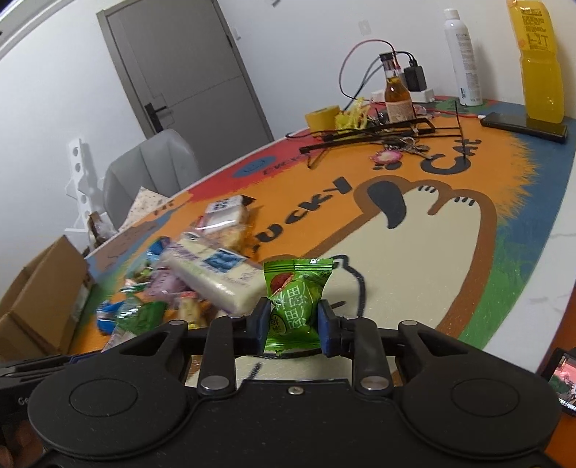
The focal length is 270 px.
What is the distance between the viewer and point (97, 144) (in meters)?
1.556

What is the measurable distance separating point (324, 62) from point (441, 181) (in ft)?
3.374

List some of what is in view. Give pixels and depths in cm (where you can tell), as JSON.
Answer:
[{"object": "small green candy packet", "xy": [295, 305], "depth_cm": 13.0}, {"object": "phone", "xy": [525, 126]}]

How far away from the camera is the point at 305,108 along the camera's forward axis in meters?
1.406

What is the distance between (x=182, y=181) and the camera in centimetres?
108.0

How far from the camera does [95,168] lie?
1606 millimetres

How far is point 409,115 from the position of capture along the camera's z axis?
43.3 cm

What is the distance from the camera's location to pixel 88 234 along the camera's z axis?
59.77 inches

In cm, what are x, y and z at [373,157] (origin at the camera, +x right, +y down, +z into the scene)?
(12.2, -11.0, 36.9)

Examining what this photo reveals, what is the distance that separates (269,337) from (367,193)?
219 millimetres

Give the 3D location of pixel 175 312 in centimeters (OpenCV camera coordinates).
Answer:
(-10.3, 7.1, 22.8)

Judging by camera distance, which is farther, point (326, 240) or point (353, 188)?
point (353, 188)

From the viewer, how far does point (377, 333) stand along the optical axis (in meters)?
0.083

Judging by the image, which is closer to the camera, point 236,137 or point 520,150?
point 520,150

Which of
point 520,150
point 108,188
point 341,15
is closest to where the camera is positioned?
point 520,150

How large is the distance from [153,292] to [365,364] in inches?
9.37

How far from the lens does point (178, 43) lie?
1.531 m
